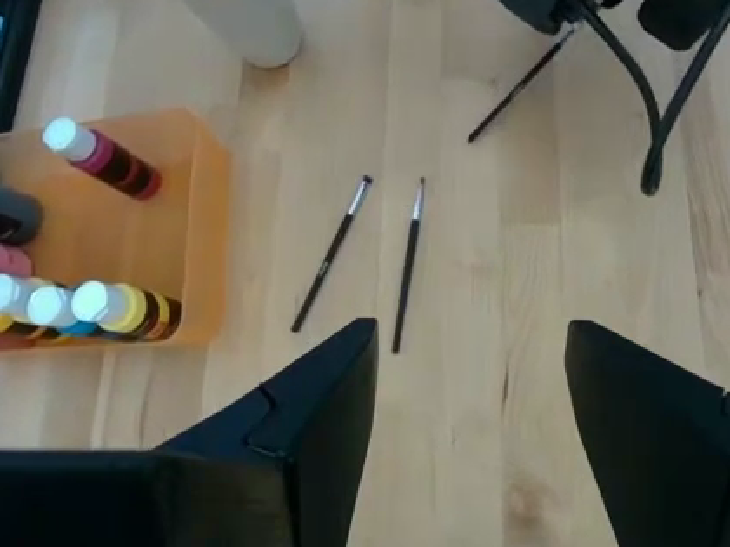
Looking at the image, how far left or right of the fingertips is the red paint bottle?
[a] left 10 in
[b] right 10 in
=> [a]
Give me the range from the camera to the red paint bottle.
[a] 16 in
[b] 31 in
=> [a]
